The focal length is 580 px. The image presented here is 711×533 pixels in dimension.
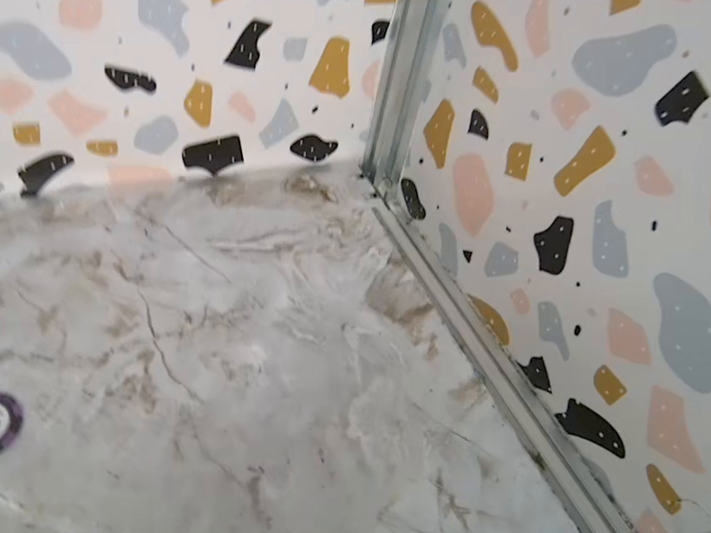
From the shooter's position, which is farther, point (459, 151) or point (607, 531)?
point (459, 151)

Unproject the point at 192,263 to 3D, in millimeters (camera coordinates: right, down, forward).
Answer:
(-124, -3, 425)

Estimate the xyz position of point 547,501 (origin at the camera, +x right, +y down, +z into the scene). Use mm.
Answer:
(101, 121, 348)

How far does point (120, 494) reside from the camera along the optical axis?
293mm

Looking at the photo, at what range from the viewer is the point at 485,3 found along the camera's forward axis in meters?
0.47

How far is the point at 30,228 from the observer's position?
1.360 ft

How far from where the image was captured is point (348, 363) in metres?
0.39

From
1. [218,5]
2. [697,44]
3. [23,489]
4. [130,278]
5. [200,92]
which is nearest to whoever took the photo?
[23,489]

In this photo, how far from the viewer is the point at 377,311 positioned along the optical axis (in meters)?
0.43

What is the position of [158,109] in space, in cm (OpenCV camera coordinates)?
(-16.9, -12.5, 47.4)

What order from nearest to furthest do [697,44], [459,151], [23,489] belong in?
[23,489], [697,44], [459,151]

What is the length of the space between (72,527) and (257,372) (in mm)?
137

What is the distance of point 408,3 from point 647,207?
9.29 inches

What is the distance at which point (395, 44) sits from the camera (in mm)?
505

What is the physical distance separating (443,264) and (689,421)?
8.97 inches

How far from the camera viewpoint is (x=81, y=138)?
45.9 cm

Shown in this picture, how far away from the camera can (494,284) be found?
49.3cm

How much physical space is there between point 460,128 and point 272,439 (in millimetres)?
296

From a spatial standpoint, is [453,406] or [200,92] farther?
[200,92]

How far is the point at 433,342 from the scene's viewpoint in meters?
0.42

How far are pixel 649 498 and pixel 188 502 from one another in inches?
10.94

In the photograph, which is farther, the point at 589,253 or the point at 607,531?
the point at 589,253

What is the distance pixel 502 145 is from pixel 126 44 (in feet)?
0.97
